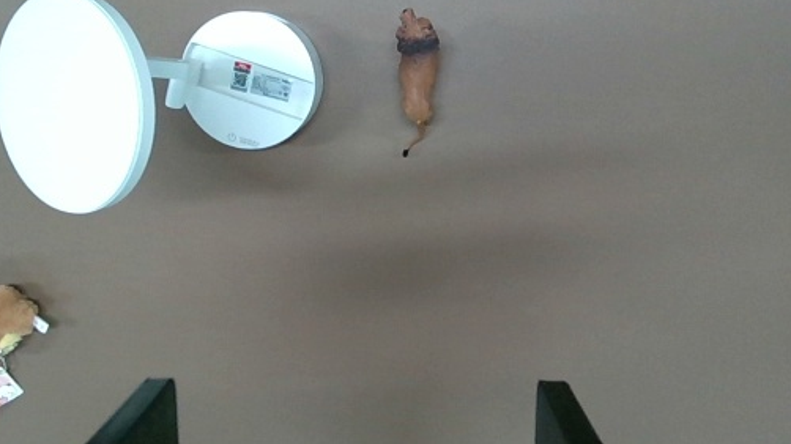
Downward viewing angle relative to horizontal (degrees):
72
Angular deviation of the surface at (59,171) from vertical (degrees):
69
